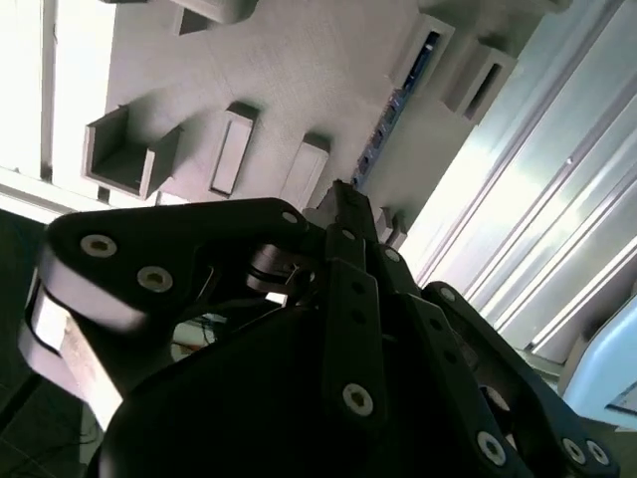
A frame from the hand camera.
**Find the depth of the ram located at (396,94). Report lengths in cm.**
21.3 cm.

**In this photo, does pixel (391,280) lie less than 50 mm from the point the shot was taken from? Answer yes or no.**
No.

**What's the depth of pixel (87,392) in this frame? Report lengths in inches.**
2.9 in.

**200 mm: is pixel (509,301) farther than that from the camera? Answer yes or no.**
Yes.

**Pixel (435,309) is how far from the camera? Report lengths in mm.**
104 mm.

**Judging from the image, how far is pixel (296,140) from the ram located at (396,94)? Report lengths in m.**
0.065 m.

